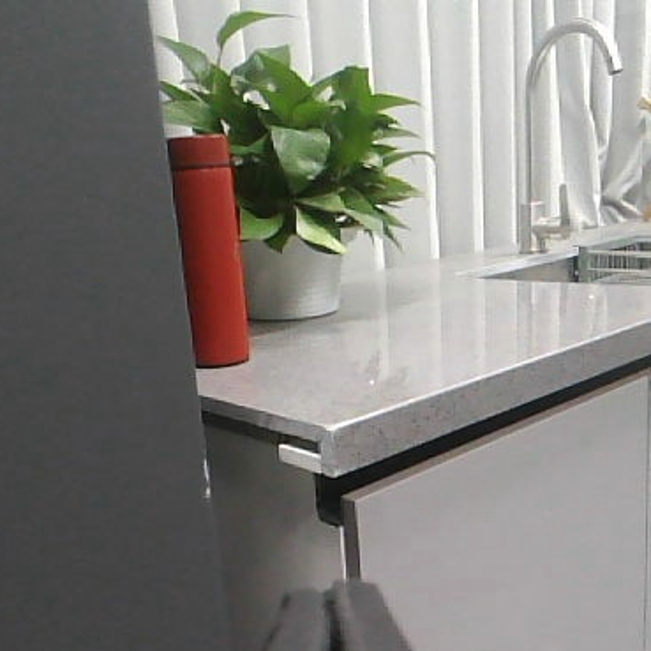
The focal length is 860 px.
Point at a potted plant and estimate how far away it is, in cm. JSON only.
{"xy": [293, 177], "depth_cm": 104.6}
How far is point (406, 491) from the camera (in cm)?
76.1
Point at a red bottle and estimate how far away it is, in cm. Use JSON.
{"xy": [207, 247], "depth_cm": 89.5}
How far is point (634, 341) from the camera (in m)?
0.989
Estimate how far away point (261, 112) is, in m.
1.120
